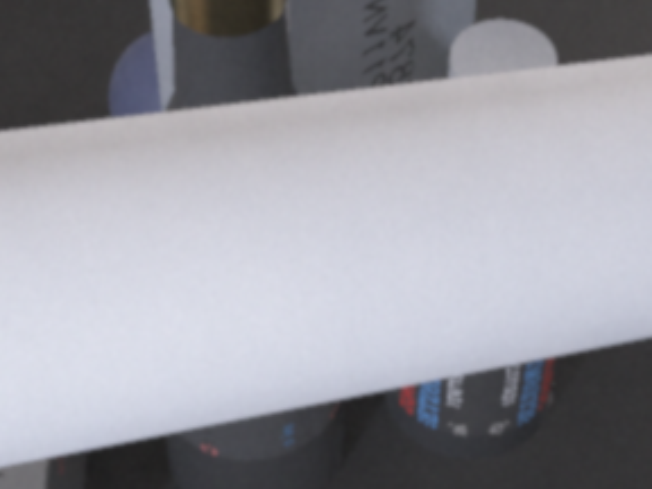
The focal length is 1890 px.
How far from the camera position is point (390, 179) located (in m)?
0.235

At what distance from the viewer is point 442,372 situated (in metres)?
0.250

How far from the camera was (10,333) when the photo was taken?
0.213 m

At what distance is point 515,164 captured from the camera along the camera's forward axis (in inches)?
9.57
